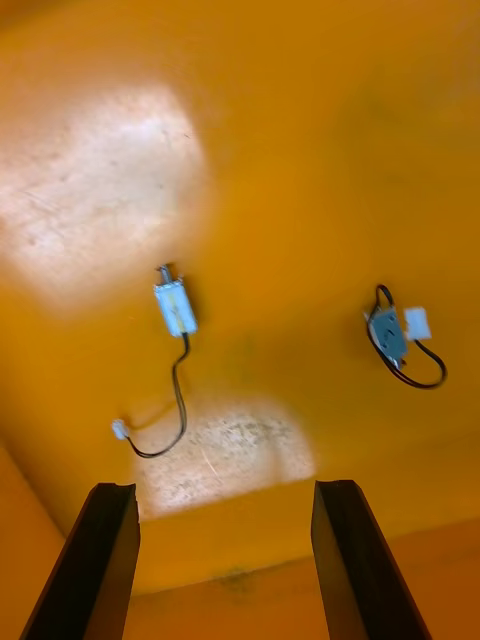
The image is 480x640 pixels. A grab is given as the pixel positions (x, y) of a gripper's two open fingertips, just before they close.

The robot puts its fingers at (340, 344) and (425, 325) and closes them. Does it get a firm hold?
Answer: Yes

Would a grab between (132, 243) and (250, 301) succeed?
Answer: No

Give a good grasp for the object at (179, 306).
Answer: [[139, 310], [216, 285]]

